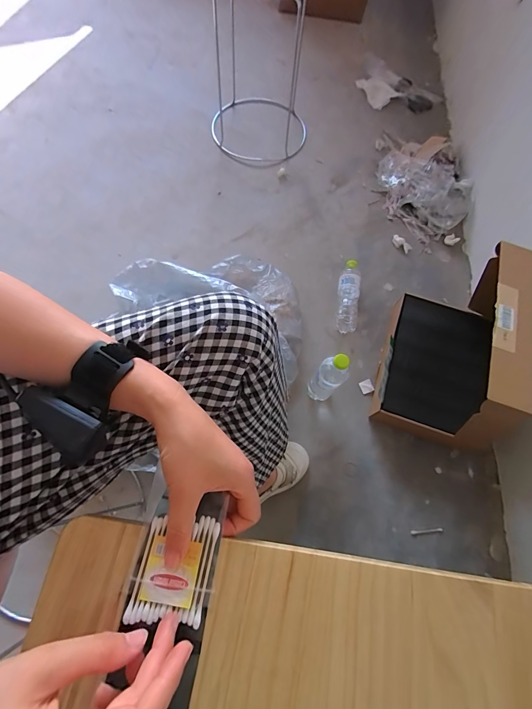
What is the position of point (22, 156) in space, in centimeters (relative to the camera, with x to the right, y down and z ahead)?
(-85.3, -69.2, 111.1)

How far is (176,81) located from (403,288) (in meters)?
1.180

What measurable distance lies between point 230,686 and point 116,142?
147.9 centimetres

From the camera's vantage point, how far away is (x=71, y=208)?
3.417 feet

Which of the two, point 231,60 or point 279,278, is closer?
point 279,278

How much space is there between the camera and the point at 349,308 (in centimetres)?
90.0

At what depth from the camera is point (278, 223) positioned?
3.444ft

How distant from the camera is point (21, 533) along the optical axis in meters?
0.313

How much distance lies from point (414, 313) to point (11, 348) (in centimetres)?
85.8

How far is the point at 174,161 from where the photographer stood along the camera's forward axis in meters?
1.132

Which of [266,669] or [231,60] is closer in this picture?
[266,669]

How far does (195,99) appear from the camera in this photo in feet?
3.967

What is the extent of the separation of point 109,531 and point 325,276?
844mm

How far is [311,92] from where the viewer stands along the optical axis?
1.208 metres

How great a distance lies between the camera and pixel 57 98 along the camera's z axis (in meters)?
1.222

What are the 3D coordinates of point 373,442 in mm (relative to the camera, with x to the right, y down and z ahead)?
(284, 231, 838)

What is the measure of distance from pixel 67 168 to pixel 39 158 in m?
0.105

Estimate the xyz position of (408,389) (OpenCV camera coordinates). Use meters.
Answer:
(0.343, 0.085, 0.767)

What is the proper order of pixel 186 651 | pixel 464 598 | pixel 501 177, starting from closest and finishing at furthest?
pixel 186 651 < pixel 464 598 < pixel 501 177

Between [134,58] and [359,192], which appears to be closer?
[359,192]

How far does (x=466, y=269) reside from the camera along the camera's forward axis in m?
0.993

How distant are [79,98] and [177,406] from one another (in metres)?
1.578

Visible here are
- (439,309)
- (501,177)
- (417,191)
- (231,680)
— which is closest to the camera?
(231,680)
